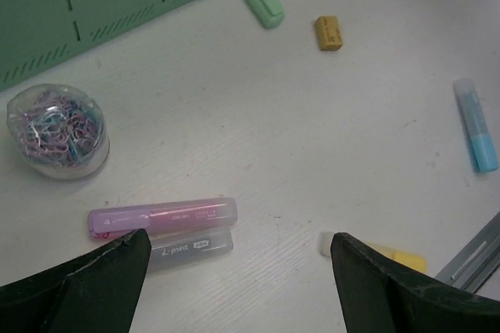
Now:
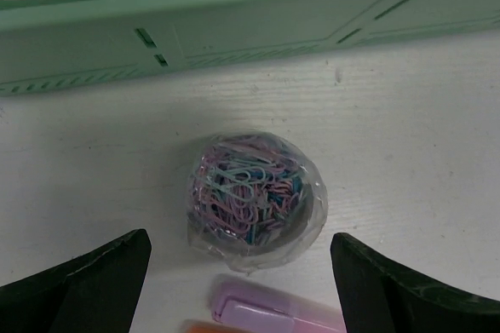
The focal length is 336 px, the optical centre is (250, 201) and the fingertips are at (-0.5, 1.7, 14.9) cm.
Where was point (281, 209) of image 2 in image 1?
[84, 132]
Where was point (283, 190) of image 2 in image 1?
[78, 119]
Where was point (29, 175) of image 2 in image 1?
out of view
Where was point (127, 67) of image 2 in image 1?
out of view
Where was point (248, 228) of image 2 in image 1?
[69, 149]
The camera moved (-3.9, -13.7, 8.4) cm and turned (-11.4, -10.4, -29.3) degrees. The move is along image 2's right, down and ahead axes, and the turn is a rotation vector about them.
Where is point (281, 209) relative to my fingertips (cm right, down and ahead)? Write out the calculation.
Match in image 1: (84, 132)
Lens distortion: small
Corrected for the turn = (84, 132) rotated by (11.4, 10.4, 29.3) degrees = (213, 6)
Parallax in y = 6 - 209 = -203 px
Pixels from centre = 6 - 201 = -195 px
Depth = (focal length * move down - pixels from centre * move ahead) / parallax = (336 * (-13.7) - (-195) * 8.4) / (-203) = (-4603.2 - (-1638)) / (-203) = -2965.2 / (-203) = 14.6 cm
Right of the camera = (x - centre x) * depth / focal length = (281 - 250) * 14.6 / 336 = 1.3 cm
Down from the camera = (y - centre y) * depth / focal length = (209 - 201) * 14.6 / 336 = 0.3 cm
From the fingertips = (right, down, depth) - fingertips = (1.3, 0.3, 14.6) - (-0.5, 1.7, 14.9) = (1.8, -1.4, -0.3) cm
Would the fingertips close on that exact spot? maybe
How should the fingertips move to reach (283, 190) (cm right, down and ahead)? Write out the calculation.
Match in image 1: (78, 119)
Lens distortion: small
Corrected for the turn = (78, 119) rotated by (11.4, 10.4, 29.3) degrees = (214, -9)
Parallax in y = -9 - 190 = -199 px
Pixels from centre = -9 - 201 = -210 px
Depth = (focal length * move down - pixels from centre * move ahead) / parallax = (336 * (-13.7) - (-210) * 8.4) / (-199) = (-4603.2 - (-1764)) / (-199) = -2839.2 / (-199) = 14.3 cm
Right of the camera = (x - centre x) * depth / focal length = (283 - 250) * 14.3 / 336 = 1.4 cm
Down from the camera = (y - centre y) * depth / focal length = (190 - 201) * 14.3 / 336 = -0.5 cm
From the fingertips = (right, down, depth) - fingertips = (1.4, -0.5, 14.3) - (-0.5, 1.7, 14.9) = (1.9, -2.2, -0.6) cm
Would the fingertips close on that exact spot? no
